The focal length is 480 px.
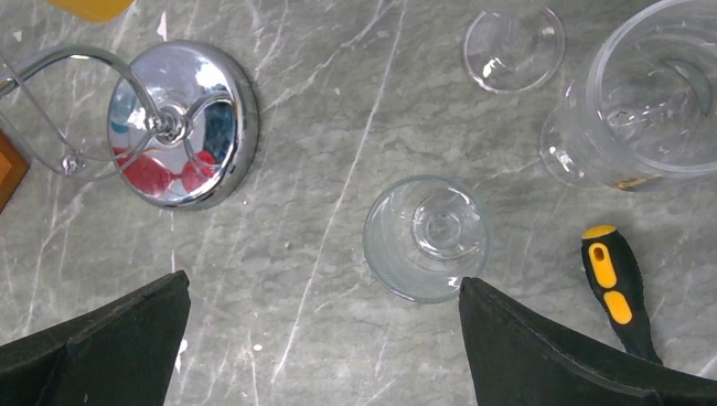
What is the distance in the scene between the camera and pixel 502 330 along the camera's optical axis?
10.8 cm

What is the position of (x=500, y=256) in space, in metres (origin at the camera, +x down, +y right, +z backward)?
(0.039, 0.103, -0.352)

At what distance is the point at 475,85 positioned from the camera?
35.4 cm

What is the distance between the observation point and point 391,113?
372 millimetres

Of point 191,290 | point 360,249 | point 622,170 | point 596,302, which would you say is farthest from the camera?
point 191,290

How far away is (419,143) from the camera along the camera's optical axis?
0.37 metres

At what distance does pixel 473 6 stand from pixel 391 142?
0.372 feet

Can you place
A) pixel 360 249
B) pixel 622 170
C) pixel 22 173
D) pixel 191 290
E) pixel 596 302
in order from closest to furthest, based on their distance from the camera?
pixel 622 170 → pixel 596 302 → pixel 360 249 → pixel 191 290 → pixel 22 173

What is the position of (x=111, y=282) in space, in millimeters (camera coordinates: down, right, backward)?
(78, -241, -452)

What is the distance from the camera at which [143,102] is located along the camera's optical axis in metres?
0.37

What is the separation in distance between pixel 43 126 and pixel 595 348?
0.54 metres

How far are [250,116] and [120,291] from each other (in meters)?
0.22

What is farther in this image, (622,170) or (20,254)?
(20,254)

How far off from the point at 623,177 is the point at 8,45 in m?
0.57

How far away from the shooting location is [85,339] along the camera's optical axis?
0.288 ft

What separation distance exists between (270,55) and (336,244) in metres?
0.17

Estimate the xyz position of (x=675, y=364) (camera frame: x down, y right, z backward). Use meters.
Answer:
(0.108, 0.212, -0.321)

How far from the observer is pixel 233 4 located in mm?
408

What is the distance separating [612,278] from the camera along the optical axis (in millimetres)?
304

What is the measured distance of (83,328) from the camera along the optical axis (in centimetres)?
9.4

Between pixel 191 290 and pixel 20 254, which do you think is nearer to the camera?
pixel 191 290

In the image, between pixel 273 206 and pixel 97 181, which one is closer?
pixel 273 206

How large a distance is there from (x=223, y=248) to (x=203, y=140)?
95mm
